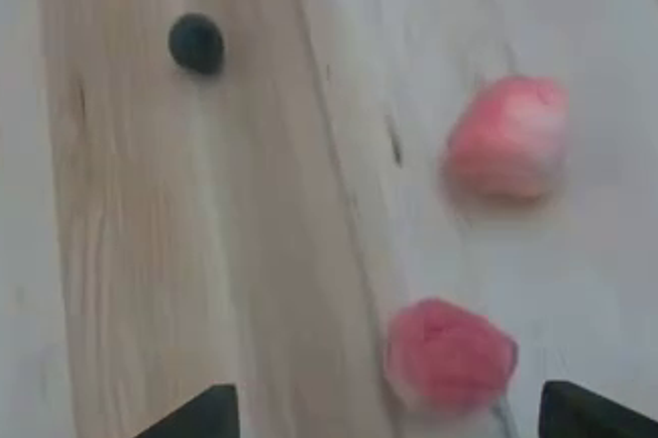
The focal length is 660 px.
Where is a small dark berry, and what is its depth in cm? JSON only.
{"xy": [196, 43], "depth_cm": 18.0}
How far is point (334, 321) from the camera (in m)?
0.164
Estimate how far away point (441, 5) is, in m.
0.188
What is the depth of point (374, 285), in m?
0.166
